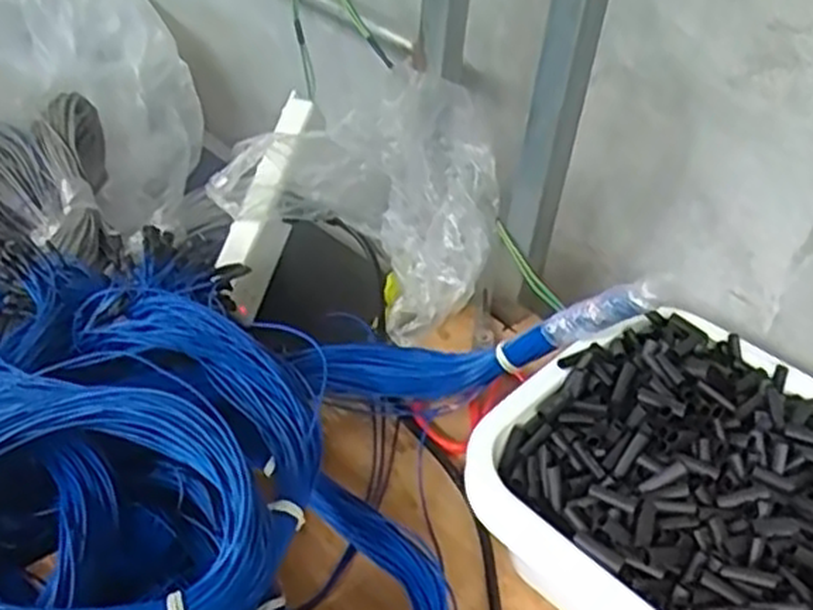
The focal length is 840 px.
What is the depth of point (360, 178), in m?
0.57
